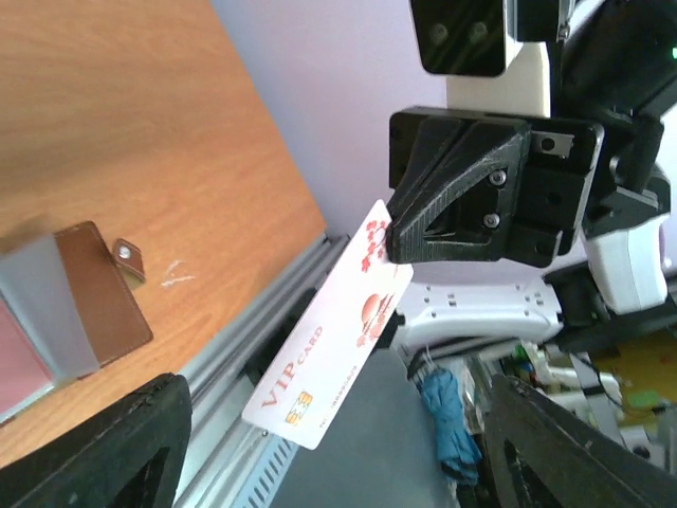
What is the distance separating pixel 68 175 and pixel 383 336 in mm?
340

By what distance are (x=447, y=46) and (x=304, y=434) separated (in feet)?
0.559

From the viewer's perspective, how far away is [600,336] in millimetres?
453

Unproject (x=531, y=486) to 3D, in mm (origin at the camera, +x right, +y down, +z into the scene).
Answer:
(38, 46, 80)

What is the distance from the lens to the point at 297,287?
1.975ft

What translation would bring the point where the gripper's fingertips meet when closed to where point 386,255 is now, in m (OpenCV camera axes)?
(0.019, -0.032, 0.064)

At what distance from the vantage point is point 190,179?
0.486m

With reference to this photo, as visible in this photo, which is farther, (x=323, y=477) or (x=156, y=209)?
(x=323, y=477)

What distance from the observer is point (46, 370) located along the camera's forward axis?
10.91 inches

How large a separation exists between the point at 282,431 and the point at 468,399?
1027 millimetres

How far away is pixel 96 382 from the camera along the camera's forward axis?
31.6cm

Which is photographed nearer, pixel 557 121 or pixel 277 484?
pixel 557 121

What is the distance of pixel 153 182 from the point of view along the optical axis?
43.5 centimetres

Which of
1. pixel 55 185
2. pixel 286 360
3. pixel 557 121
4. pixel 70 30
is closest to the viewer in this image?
pixel 286 360

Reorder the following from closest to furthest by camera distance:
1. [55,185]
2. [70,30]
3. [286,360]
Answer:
[286,360] → [55,185] → [70,30]

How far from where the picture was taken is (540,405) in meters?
0.077

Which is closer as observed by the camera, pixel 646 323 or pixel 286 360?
pixel 286 360

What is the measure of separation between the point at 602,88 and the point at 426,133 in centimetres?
11.6

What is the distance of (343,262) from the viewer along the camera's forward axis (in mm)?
139

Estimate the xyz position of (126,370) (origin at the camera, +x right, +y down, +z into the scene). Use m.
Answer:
(-0.172, 0.099, 0.340)

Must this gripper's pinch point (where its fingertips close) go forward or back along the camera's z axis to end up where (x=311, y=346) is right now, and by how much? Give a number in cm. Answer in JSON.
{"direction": "forward", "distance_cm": 3.9}

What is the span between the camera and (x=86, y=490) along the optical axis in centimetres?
6.2

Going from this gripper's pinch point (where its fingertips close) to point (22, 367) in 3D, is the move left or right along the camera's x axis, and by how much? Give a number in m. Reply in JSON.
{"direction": "left", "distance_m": 0.203}

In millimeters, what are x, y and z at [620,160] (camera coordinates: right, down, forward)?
(181, -57, 260)

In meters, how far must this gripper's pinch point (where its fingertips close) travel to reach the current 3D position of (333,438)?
0.495

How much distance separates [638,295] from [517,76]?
334mm

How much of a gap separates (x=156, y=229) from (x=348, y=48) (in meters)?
0.446
